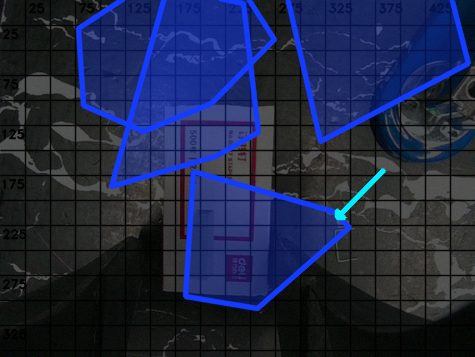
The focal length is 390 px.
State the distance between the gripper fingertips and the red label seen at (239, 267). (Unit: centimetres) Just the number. 1.6
